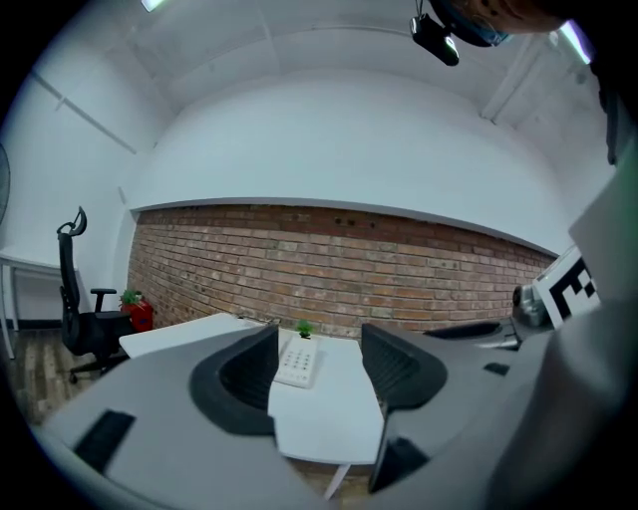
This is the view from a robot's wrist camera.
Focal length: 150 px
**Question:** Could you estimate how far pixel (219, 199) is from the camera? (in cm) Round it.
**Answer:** Somewhere near 78cm.

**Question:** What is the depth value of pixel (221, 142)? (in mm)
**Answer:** Estimated at 843mm.

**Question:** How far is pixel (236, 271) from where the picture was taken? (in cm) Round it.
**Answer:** The camera is 82cm from pixel (236, 271).

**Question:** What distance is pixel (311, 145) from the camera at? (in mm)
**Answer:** About 743mm from the camera.

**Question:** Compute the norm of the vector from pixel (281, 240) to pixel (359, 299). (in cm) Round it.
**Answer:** Looks like 52cm.

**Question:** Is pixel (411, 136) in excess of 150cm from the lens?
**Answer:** no

